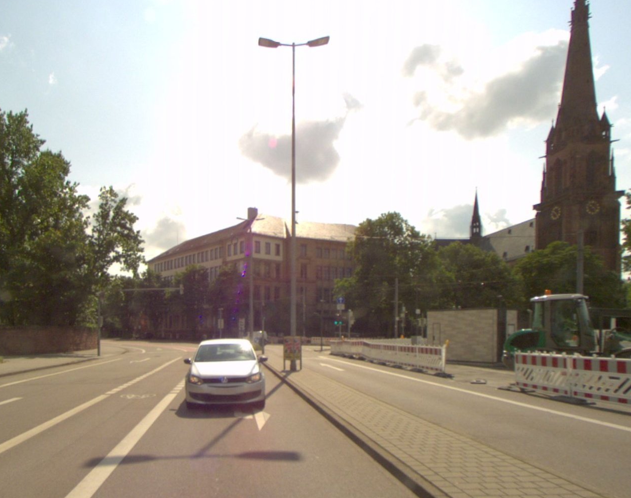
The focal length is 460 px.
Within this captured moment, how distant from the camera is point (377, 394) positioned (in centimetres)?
1215

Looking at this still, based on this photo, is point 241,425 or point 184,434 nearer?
point 184,434

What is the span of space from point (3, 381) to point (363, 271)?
66.6 m

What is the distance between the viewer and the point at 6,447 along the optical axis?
19.3 feet

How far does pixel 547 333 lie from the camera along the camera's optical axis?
14.7m

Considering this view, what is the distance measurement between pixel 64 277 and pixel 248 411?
99.8ft

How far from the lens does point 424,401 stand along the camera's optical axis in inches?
443

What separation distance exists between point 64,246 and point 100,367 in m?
16.9

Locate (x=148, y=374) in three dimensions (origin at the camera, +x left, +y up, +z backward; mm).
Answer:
(6881, -5095, -17486)

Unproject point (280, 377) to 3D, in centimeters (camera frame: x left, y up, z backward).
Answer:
(122, -437, -1527)

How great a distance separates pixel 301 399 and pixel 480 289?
2773 inches

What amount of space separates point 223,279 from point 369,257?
23.2m

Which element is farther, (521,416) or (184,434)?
(521,416)

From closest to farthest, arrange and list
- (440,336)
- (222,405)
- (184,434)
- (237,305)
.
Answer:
(184,434)
(222,405)
(440,336)
(237,305)

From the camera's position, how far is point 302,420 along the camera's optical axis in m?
8.27

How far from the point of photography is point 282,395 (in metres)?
11.7

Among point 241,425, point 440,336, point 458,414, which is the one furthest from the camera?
point 440,336

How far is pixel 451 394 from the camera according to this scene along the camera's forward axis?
42.9ft

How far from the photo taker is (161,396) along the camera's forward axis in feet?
37.4

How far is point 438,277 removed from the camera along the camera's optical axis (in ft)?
240

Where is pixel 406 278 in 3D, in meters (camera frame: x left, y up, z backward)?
(-12.99, -4.83, -73.37)

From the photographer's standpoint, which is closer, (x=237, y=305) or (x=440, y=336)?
(x=440, y=336)

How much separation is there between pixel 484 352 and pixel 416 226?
2071 inches
